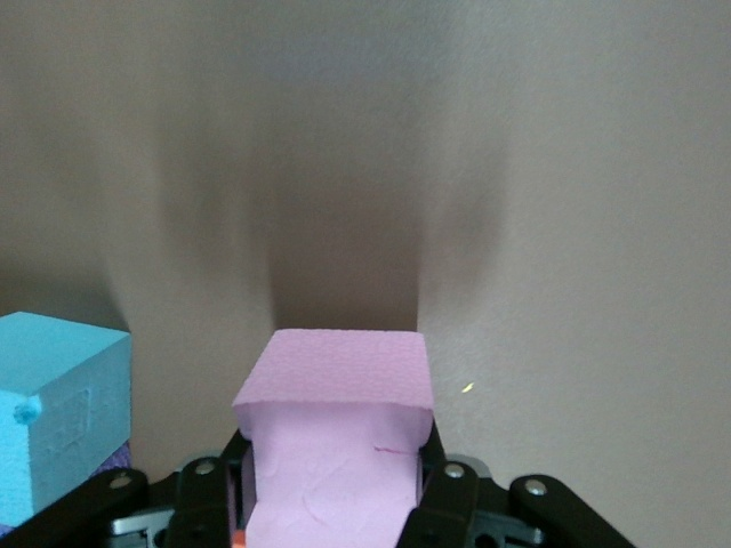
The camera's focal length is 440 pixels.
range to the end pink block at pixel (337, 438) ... 12.7 centimetres.
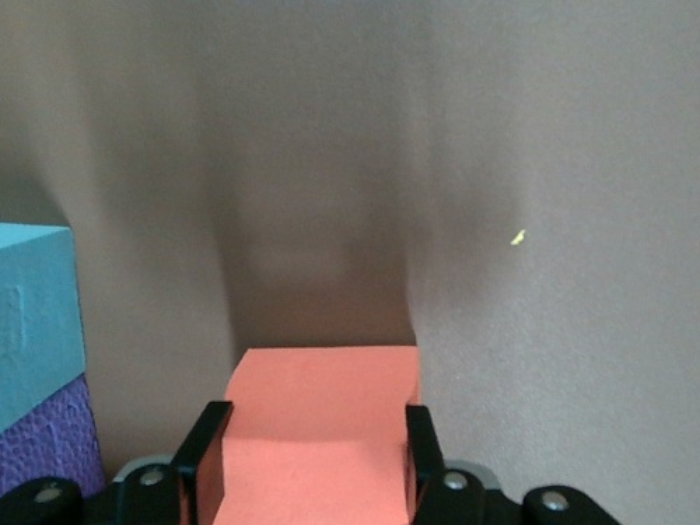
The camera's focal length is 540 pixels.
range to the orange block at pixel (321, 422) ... 14.8 centimetres.
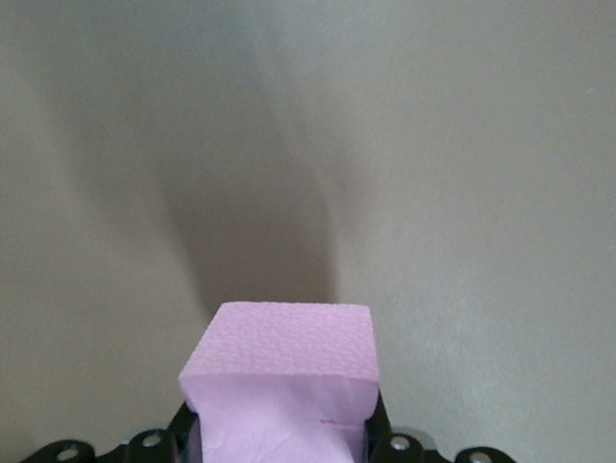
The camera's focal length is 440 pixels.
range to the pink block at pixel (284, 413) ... 12.6 centimetres.
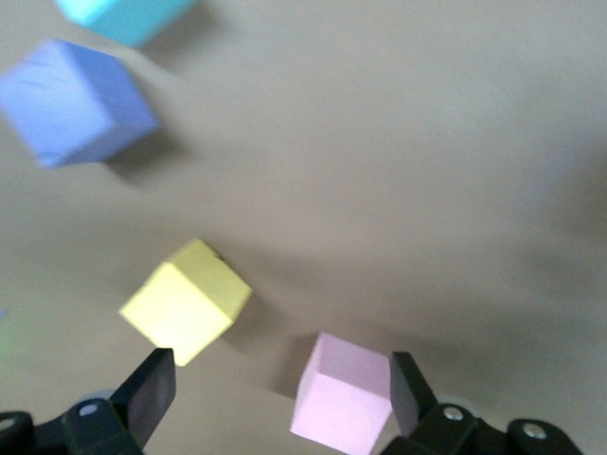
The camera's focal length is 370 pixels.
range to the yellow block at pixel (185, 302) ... 25.8 centimetres.
